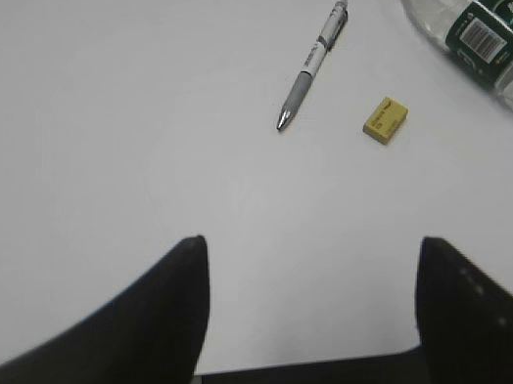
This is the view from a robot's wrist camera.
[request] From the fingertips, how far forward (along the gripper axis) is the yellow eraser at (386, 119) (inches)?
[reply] 9.9 in
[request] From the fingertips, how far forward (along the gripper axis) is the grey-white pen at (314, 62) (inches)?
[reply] 11.5 in
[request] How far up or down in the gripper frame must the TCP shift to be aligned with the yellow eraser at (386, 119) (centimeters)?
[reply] down 4.4 cm
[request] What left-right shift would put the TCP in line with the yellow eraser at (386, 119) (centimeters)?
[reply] right 6.2 cm
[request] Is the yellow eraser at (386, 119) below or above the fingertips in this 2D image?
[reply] above
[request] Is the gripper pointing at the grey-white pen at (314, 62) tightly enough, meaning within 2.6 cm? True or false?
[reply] true
